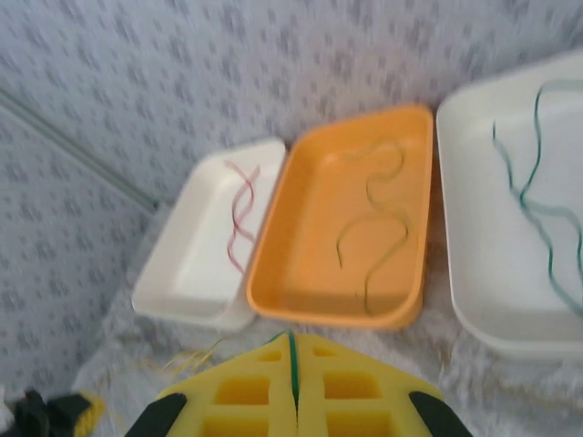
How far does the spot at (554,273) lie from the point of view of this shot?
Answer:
38.3 cm
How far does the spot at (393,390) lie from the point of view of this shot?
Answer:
6.3 cm
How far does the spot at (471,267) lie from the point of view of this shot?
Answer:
43.1 cm
